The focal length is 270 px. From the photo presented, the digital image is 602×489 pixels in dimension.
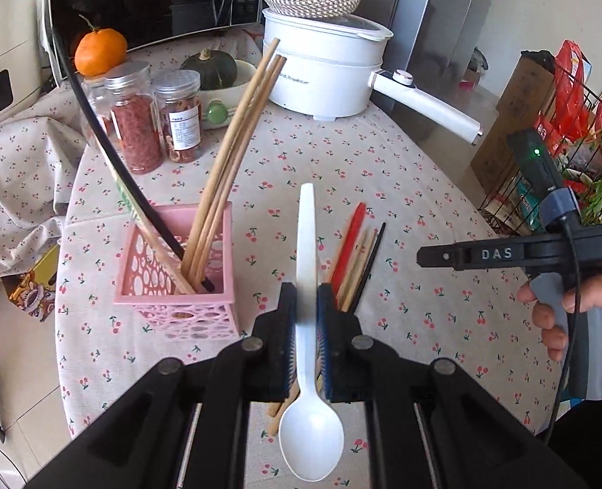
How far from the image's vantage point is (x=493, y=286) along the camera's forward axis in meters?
0.29

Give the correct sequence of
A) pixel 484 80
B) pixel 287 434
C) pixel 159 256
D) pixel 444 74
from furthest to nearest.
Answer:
1. pixel 484 80
2. pixel 444 74
3. pixel 159 256
4. pixel 287 434

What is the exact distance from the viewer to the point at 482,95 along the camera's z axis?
6.081 ft

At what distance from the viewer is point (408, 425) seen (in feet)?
0.15

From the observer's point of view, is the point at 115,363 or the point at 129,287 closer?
the point at 129,287

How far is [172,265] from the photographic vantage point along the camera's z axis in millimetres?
181

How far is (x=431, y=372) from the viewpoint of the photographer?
6.4 centimetres

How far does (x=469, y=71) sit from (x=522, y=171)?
2469mm

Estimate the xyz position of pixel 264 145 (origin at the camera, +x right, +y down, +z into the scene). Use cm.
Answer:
(-5.6, -14.9, 38.3)

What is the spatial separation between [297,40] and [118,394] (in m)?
0.49

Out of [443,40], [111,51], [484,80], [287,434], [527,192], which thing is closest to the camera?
[287,434]

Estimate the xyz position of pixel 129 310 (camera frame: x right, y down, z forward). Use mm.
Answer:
(-168, 68, 221)

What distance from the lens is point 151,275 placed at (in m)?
0.19

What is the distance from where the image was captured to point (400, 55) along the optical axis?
1.529ft

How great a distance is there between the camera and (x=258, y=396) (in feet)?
0.23

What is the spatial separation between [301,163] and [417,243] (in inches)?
7.65

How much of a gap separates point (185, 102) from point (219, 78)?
0.338ft

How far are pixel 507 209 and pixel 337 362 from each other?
1.800 ft

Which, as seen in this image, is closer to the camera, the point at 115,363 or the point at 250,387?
the point at 250,387

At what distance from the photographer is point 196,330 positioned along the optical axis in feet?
0.64

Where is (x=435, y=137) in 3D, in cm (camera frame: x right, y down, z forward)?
(64.1, -49.7, 109.0)

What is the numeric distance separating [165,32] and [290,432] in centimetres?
61.2

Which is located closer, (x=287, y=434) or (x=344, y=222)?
(x=287, y=434)
